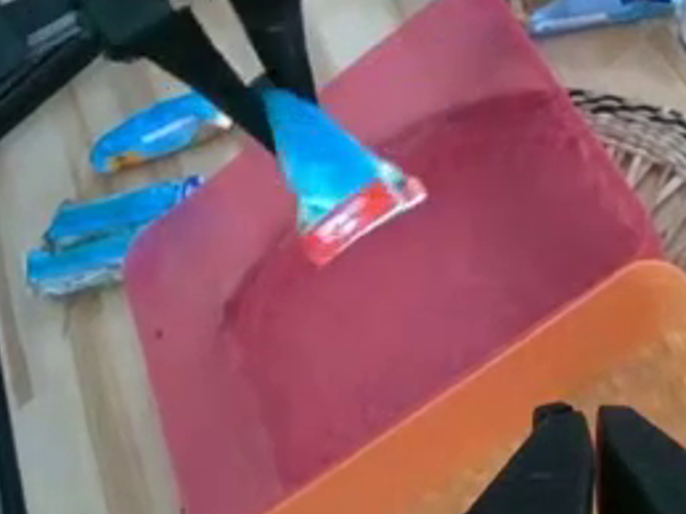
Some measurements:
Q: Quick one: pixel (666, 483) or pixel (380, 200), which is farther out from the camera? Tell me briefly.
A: I'd go with pixel (380, 200).
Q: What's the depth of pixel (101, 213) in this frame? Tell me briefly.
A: Close to 62.3 centimeters.
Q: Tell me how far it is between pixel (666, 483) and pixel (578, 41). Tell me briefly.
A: Around 43.0 centimeters.
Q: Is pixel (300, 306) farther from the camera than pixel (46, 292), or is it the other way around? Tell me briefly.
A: My answer is pixel (46, 292).
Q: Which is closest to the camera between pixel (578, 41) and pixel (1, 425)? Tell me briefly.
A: pixel (578, 41)
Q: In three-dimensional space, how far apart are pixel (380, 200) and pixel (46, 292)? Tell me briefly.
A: Roughly 41.8 centimeters in a straight line.
